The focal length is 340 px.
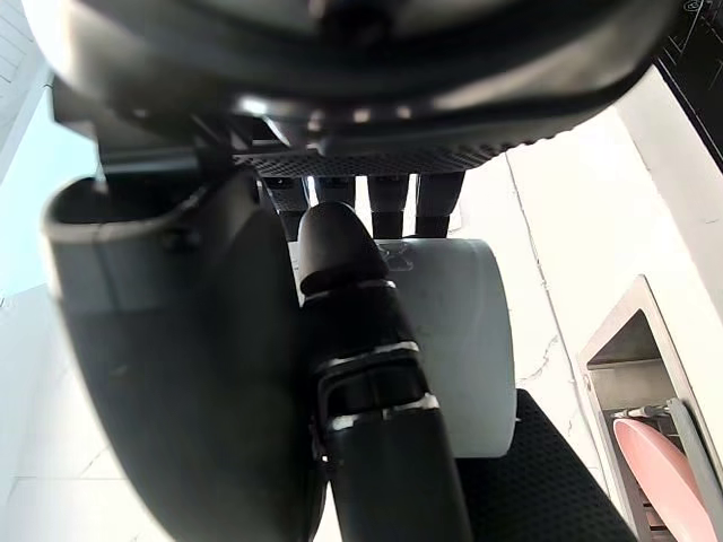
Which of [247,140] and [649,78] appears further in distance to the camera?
[649,78]

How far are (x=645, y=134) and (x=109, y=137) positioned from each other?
323 millimetres

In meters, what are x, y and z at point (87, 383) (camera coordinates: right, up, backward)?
(-0.037, -0.014, -0.044)

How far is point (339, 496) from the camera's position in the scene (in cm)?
6.2

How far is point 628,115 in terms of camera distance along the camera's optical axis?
25.7 centimetres

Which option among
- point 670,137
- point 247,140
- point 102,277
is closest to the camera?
point 102,277

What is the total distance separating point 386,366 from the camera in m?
0.064

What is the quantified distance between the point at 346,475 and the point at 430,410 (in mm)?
19

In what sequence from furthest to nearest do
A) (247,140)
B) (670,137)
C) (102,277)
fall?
(670,137) → (247,140) → (102,277)

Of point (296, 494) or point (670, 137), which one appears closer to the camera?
point (296, 494)

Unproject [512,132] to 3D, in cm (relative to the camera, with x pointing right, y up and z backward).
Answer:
(2.6, 2.5, -6.0)

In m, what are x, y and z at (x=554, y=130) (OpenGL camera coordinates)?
(0.034, 0.026, -0.061)

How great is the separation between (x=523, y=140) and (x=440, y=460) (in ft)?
0.200

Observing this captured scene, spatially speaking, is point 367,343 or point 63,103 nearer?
point 63,103

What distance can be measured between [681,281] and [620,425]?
12.18 inches

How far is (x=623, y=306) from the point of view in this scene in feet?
1.110

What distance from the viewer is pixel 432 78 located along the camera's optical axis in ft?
0.155

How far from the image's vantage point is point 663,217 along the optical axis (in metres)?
0.226

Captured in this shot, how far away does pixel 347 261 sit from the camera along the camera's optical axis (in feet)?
0.265

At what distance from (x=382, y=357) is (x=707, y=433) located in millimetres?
282

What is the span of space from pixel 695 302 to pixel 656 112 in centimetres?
14.4

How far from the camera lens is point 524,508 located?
67mm

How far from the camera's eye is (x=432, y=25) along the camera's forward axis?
0.042 m
